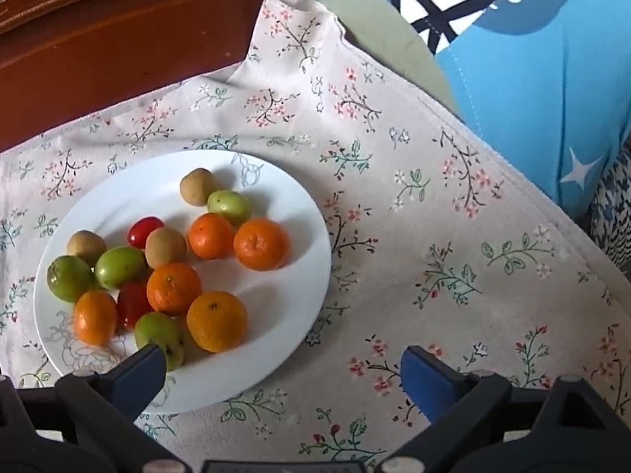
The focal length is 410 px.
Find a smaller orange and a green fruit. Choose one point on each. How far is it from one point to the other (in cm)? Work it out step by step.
Smaller orange: pixel (262, 246), depth: about 24.0 cm
Green fruit: pixel (68, 275), depth: about 23.0 cm
Offset in the image plane: about 12.3 cm
Depth offset = 24.0 - 23.0 = 1.0 cm
Distance = sqrt(offset in the image plane^2 + depth offset^2) = sqrt(12.3^2 + 1.0^2) = 12.3 cm
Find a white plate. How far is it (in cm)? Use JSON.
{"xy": [283, 300], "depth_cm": 24.0}
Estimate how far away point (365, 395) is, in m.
0.21
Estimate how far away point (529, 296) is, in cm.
20.5
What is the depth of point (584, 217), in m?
0.21
